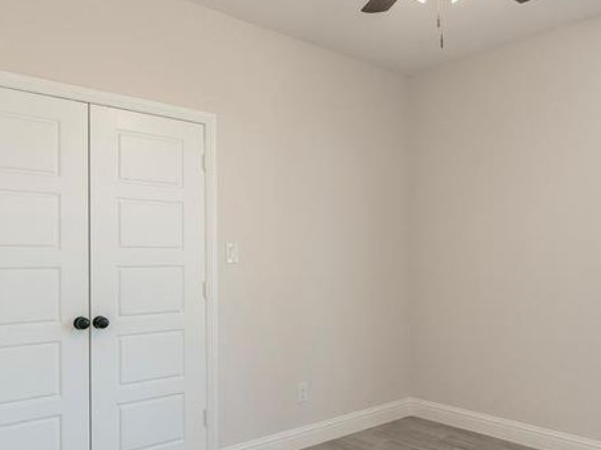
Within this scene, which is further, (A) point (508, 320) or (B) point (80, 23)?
(A) point (508, 320)

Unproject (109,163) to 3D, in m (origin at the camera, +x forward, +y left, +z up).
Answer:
(3.27, 1.01, 0.33)

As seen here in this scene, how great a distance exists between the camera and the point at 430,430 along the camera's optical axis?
408cm

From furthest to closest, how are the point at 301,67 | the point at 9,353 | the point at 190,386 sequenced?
the point at 301,67, the point at 190,386, the point at 9,353

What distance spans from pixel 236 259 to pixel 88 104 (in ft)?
4.00

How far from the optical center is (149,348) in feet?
11.0

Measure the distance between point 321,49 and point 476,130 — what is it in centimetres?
133

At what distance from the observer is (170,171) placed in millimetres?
3472

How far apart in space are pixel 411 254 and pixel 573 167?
1.61 m

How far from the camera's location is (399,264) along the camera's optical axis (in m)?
4.62

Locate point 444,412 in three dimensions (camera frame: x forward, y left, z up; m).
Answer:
(4.25, -1.18, -1.52)

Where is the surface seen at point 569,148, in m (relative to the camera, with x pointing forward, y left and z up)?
(3.50, -1.82, 0.52)

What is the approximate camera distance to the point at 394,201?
4.62m

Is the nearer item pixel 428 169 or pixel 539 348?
pixel 539 348

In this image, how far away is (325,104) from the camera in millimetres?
4231

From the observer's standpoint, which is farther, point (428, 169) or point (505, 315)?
point (428, 169)

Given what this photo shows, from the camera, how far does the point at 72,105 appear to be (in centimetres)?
318

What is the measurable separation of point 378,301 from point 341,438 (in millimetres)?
1107

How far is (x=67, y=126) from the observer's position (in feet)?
10.3

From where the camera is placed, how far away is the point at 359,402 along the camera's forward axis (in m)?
4.25

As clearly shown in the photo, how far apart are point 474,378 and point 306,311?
141 cm

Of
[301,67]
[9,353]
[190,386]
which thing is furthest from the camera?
[301,67]

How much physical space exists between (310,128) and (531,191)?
167cm
